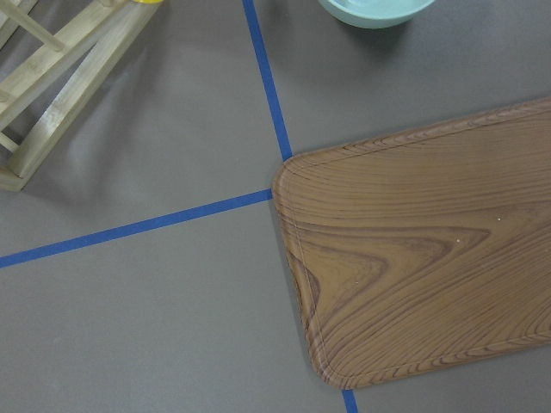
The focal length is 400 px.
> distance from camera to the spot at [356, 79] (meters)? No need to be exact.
0.38 m
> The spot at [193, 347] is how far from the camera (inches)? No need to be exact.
15 in
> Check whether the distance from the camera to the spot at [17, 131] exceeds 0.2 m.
yes
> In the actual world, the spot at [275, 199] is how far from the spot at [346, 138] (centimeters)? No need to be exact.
9 cm
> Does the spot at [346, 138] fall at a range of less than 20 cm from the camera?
no
